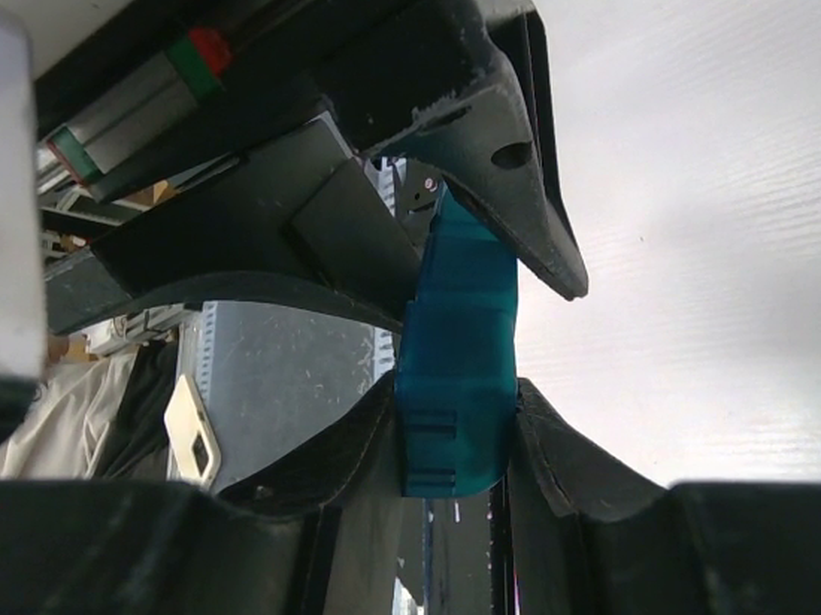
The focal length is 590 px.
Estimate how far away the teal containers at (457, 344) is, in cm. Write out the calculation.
Actual size: about 2.3 cm
Edges: (400, 344), (514, 344)
Apparent size = 514 - 400 = 114 px
Depth = focal length * actual size / apparent size = 590 * 2.3 / 114 = 11.9 cm
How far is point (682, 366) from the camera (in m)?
0.30
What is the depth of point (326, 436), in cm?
10.1
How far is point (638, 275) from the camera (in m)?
0.33
